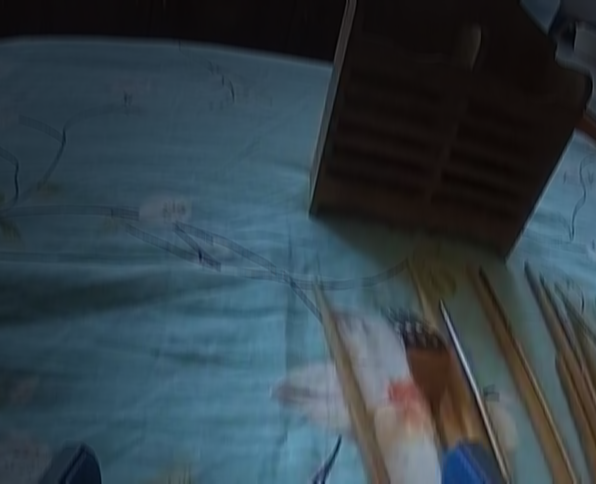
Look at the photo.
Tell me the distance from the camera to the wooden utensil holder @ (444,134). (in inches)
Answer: 11.6 inches
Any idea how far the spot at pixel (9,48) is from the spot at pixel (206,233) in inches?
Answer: 15.0 inches
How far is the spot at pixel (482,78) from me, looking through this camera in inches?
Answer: 10.8 inches
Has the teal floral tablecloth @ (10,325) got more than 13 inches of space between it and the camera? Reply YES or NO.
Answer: NO
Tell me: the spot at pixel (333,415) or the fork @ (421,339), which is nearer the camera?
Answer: The spot at pixel (333,415)
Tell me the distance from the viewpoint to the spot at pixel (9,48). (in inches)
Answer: 18.9 inches
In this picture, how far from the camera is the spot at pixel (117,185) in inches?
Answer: 12.3 inches
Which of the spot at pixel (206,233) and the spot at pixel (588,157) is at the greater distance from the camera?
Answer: The spot at pixel (588,157)
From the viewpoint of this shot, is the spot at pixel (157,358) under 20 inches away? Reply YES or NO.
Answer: YES
